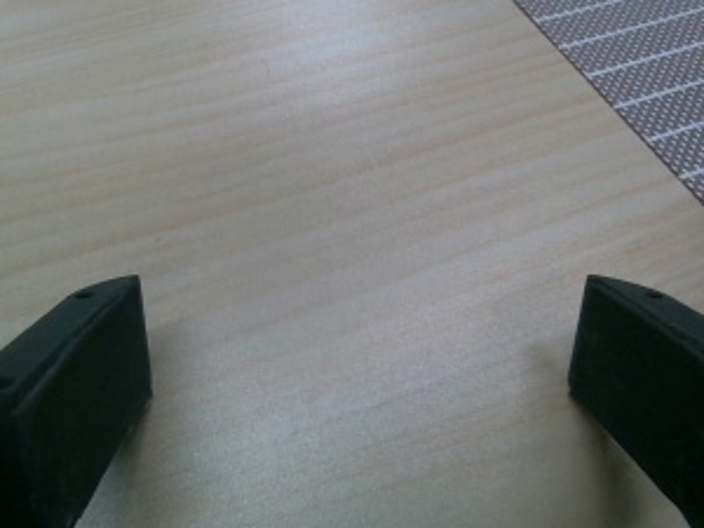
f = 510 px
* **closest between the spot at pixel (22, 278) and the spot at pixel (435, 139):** The spot at pixel (22, 278)
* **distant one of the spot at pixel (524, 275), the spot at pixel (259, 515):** The spot at pixel (524, 275)
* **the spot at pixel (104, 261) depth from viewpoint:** 11.0cm
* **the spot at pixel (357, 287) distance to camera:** 11.2cm
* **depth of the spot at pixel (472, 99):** 14.2cm
